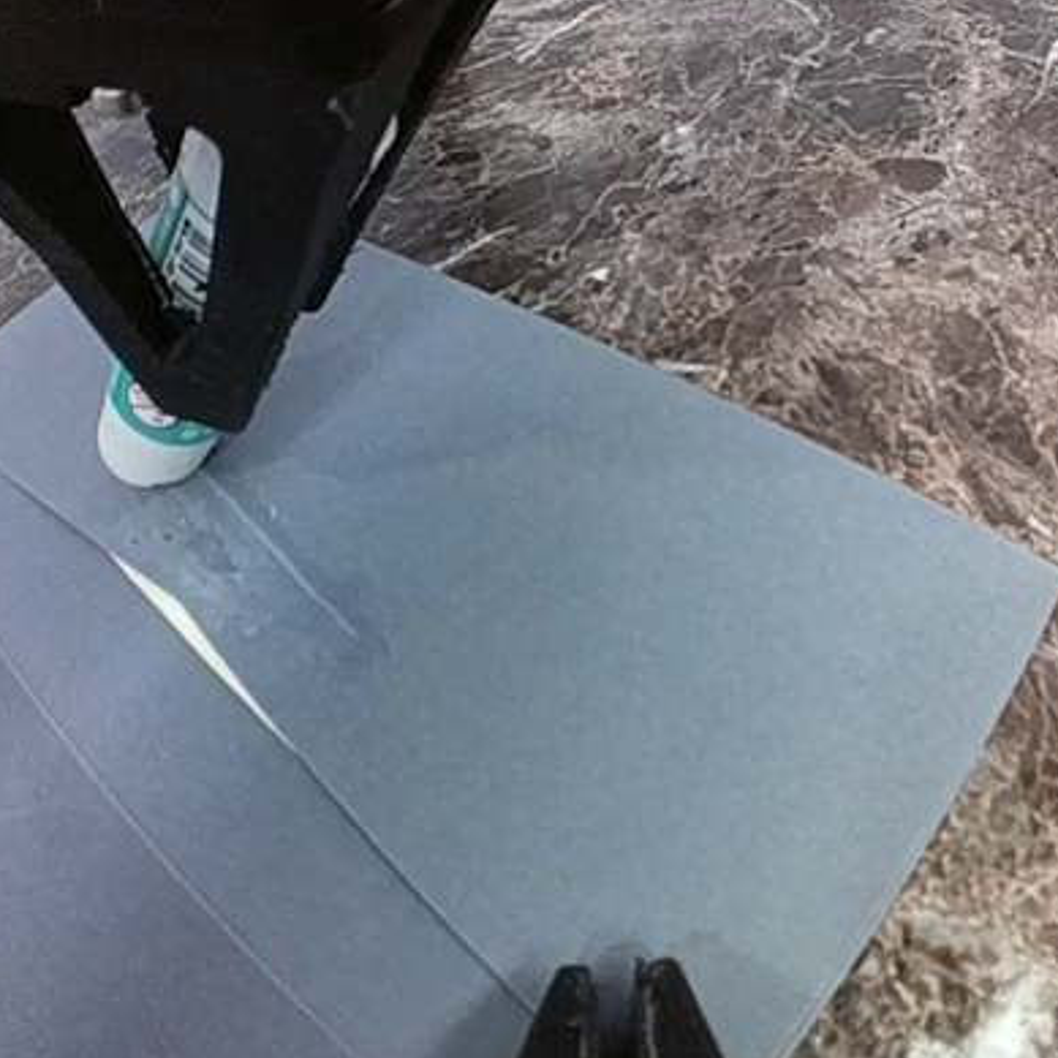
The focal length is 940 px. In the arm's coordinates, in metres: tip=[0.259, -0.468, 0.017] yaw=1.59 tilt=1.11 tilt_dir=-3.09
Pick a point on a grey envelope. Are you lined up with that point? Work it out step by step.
Grey envelope: pixel (199, 811)
Where the gripper would land if lowered vertically: (623, 1006)
Error right in the picture ≈ -0.058 m
Error up in the picture ≈ 0.025 m
Picture right, in the arm's axes = (cos(yaw), sin(yaw)) = (cos(1.59), sin(1.59)) = (-0.019, 1.000)
Picture up, in the arm's axes = (-sin(yaw), cos(yaw)) = (-1.000, -0.019)
Move = error right * picture right + error up * picture up = -0.058 * (-0.019, 1.000) + 0.025 * (-1.000, -0.019) = (-0.024, -0.058) m
Goal = tip + move = (0.259, -0.468) + (-0.024, -0.058) = (0.235, -0.526) m
Length of the move = sqrt((-0.024)^2 + (-0.058)^2) = 0.063 m
Lined up (within 0.02 m)? 0.063 >= 0.02, so no
